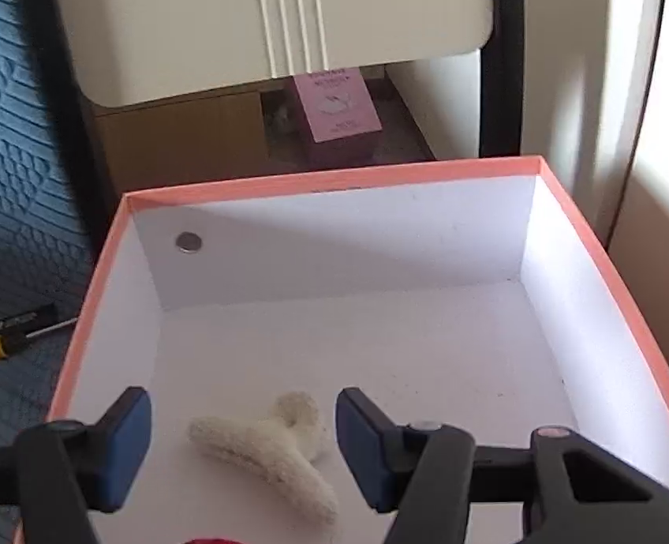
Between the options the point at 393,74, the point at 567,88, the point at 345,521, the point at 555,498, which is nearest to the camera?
the point at 555,498

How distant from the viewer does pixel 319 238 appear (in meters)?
0.441

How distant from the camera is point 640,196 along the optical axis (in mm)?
476

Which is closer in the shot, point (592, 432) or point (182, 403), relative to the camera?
point (592, 432)

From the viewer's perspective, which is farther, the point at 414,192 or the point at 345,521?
the point at 414,192

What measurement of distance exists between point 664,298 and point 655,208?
0.078 meters

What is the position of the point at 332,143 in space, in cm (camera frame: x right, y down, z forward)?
(-0.1, -29.0, 130.6)

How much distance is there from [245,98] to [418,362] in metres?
0.809

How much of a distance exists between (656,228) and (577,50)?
18.6cm

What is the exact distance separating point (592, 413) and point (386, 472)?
311 millimetres

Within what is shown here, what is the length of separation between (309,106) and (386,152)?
221mm

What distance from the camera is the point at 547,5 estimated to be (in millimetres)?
536

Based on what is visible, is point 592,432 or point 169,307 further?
point 169,307

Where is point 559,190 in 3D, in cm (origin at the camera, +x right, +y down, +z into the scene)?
(15.8, -5.5, 38.4)

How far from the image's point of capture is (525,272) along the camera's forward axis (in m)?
0.473

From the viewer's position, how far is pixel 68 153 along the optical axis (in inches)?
15.12

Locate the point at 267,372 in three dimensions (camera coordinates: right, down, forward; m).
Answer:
(-0.049, 0.074, 0.426)

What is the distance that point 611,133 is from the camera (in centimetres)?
48.3

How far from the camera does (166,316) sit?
18.51 inches

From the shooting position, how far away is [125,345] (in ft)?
1.221

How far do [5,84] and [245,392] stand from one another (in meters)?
0.282

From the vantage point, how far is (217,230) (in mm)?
431

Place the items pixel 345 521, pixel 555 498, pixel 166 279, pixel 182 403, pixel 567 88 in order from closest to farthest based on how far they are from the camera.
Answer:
pixel 555 498 → pixel 345 521 → pixel 182 403 → pixel 166 279 → pixel 567 88
